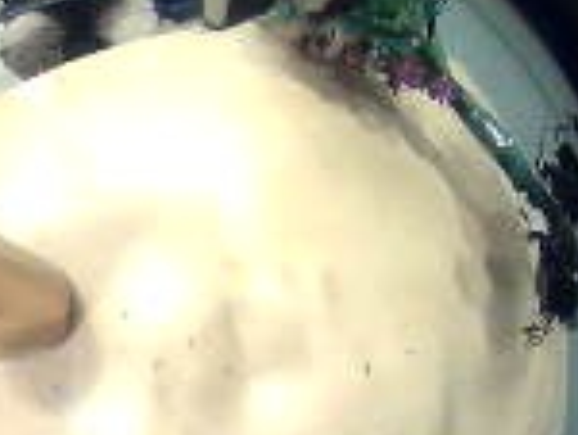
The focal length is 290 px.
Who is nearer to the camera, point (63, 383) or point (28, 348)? point (28, 348)
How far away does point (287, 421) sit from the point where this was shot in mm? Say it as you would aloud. two hundred thirty-four millimetres
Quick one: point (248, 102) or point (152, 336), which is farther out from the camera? point (248, 102)
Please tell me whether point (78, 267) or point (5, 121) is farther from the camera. point (5, 121)
